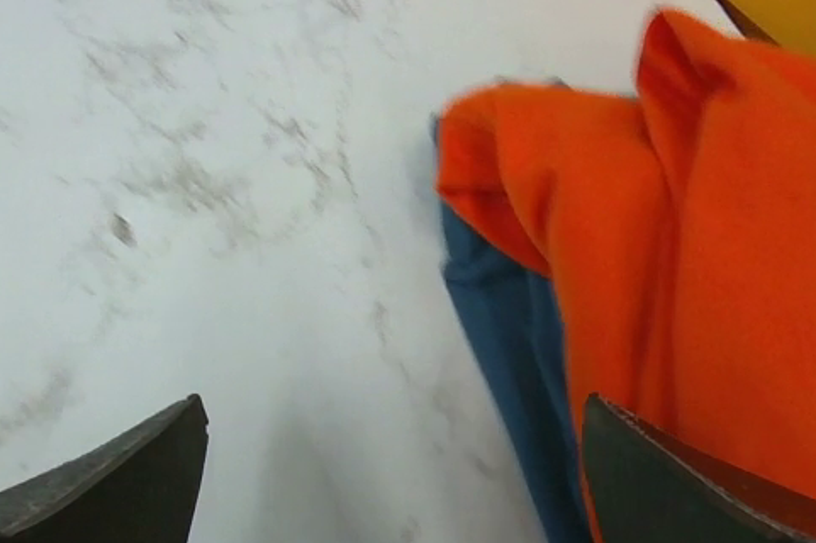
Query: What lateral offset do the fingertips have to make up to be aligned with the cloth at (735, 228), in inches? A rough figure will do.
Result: right by 3 in
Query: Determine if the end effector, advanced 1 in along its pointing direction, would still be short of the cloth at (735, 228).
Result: yes
